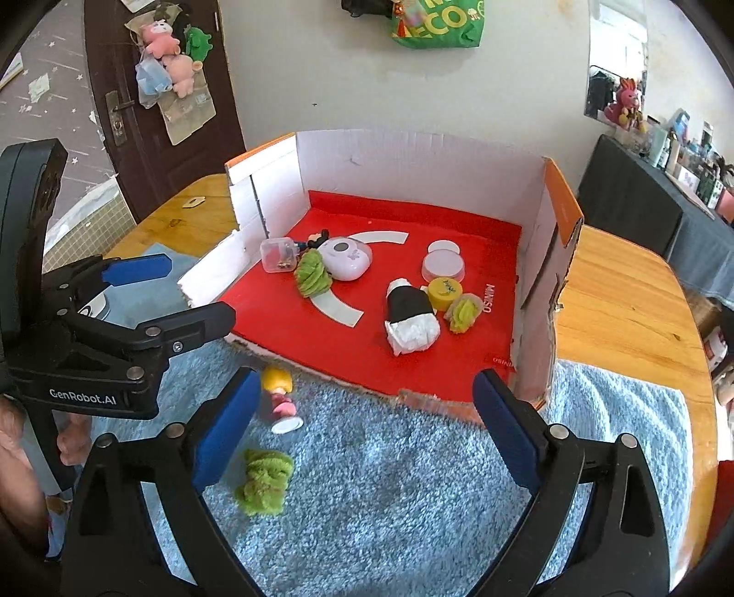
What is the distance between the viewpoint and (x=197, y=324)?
0.114m

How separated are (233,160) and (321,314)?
0.164 meters

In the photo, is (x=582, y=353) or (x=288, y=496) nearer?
(x=288, y=496)

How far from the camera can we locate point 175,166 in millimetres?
1060

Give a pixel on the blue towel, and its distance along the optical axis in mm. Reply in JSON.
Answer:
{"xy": [390, 482], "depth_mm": 138}

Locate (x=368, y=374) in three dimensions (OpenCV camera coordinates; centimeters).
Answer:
(0.3, 5.5, 18.6)

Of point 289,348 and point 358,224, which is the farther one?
point 358,224

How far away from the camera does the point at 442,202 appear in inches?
11.07

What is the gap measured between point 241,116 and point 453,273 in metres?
1.676

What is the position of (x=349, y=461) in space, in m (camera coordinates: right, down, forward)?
(-0.009, 0.102, 0.150)

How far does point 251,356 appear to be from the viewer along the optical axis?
209 mm

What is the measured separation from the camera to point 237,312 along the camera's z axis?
0.235 m

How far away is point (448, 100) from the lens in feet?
3.075

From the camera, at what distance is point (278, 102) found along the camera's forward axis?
119.3 centimetres

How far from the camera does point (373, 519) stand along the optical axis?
0.402 ft

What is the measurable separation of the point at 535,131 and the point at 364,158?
1054 mm

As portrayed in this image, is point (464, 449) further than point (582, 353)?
No
